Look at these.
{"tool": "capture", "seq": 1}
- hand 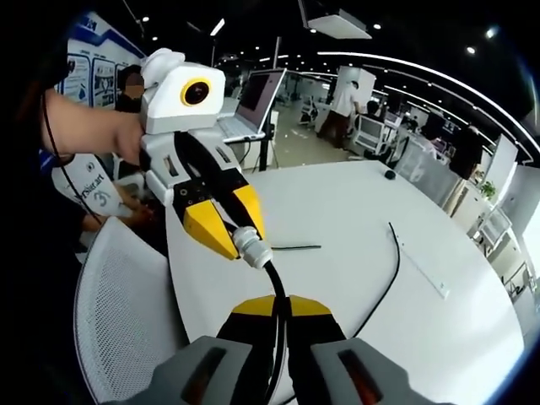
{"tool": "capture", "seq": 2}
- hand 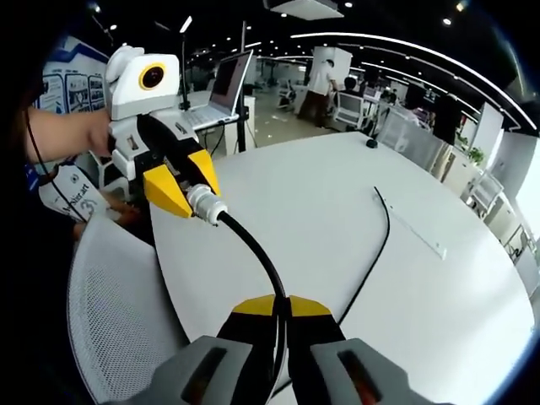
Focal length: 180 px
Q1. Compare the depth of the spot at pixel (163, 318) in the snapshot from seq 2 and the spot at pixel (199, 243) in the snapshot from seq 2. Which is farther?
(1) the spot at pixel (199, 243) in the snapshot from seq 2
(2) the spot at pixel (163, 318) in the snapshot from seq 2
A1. 1

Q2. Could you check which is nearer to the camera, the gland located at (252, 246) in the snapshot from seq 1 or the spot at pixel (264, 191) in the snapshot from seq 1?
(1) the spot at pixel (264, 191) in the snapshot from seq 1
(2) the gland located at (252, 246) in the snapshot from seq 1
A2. 2

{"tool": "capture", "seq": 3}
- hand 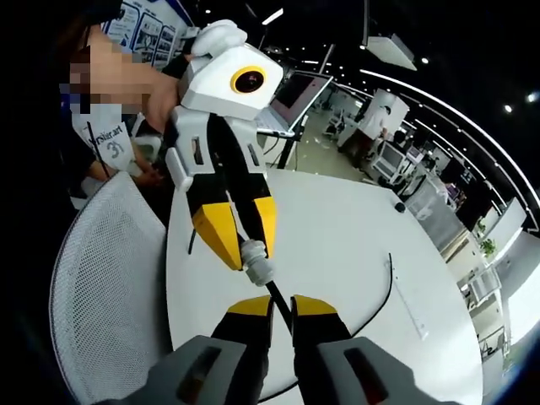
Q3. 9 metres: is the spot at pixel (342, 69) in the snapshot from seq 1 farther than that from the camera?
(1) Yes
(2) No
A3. 2

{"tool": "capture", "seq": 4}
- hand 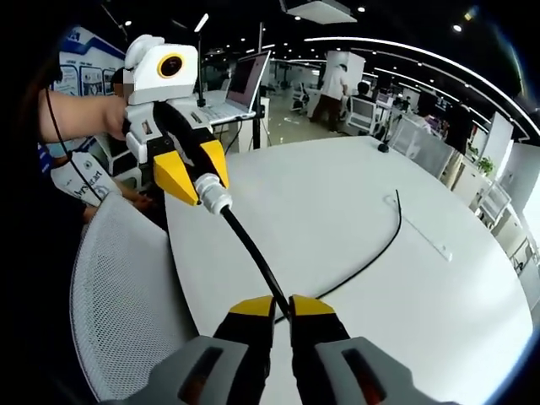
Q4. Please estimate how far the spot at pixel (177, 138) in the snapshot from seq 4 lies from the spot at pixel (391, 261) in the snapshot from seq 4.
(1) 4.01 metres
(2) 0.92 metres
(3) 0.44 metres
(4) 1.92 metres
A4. 3

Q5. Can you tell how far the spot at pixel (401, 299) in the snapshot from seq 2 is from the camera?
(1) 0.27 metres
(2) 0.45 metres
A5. 1

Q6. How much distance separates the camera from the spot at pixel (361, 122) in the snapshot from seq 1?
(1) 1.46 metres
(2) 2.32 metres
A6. 2

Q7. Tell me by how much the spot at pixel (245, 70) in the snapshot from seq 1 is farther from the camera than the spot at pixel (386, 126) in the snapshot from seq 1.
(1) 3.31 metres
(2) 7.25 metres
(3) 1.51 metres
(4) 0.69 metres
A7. 3

